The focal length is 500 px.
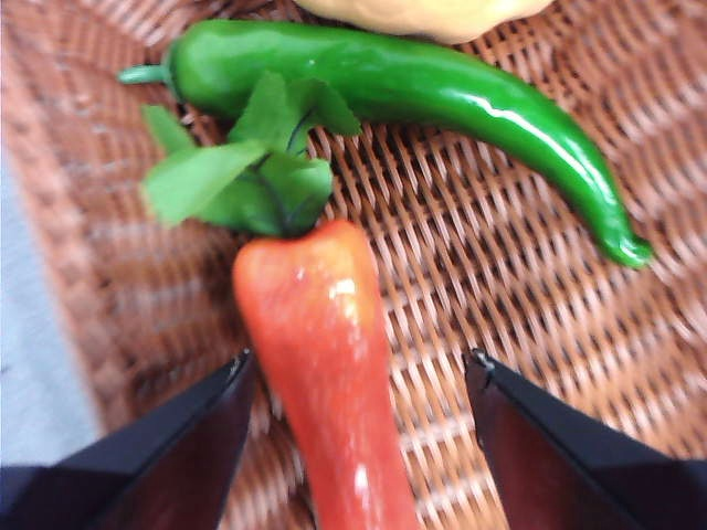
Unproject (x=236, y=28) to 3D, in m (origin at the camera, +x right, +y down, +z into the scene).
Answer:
(-0.041, -0.077, 0.164)

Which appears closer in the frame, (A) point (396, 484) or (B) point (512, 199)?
(A) point (396, 484)

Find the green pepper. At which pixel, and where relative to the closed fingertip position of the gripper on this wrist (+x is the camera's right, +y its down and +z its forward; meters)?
(420, 87), offset (0.019, -0.083, 0.027)

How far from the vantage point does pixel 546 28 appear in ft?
0.607

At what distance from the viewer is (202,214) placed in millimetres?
152

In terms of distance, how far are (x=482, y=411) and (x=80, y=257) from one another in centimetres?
10.6

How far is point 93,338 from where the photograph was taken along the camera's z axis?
0.126m

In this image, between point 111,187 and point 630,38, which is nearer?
point 111,187

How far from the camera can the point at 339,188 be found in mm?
186

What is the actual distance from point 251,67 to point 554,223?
0.116 m

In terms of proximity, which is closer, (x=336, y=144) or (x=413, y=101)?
(x=413, y=101)

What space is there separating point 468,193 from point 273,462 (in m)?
0.129

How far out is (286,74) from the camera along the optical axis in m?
0.164

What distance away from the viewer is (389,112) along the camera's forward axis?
16.9 cm

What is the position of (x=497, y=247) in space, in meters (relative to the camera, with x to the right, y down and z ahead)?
(0.049, -0.006, 0.179)

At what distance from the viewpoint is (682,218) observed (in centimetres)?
16.4

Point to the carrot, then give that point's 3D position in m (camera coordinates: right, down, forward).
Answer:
(322,366), at (-0.011, 0.028, 0.140)

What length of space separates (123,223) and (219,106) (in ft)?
0.187

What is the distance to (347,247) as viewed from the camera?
144 mm
